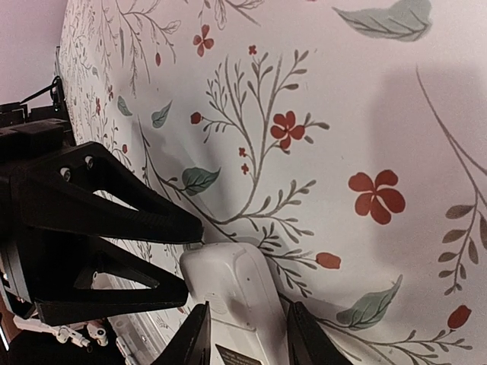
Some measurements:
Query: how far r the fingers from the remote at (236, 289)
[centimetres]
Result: 1.2 cm
